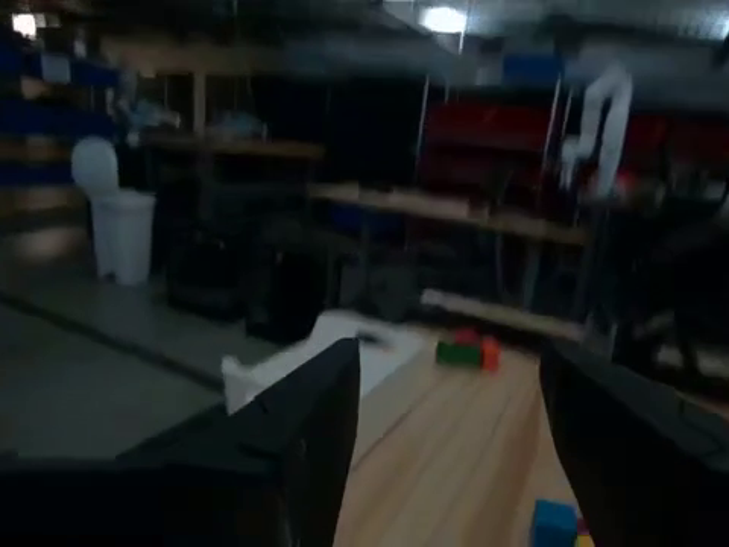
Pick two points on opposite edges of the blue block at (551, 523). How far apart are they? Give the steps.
Physical size ~ 3.3 cm
Opposite edges: (532, 523), (576, 523)
Apparent size = 576 - 532 = 44 px
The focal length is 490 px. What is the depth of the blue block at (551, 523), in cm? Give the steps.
Distance = focal length * physical size / apparent size = 490 * 3.3 / 44 = 36.8 cm
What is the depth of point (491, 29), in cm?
384.7
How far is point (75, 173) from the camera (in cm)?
310.9
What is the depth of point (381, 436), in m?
0.51
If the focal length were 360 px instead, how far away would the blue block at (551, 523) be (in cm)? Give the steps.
Distance = focal length * physical size / apparent size = 360 * 3.3 / 44 = 27.0 cm
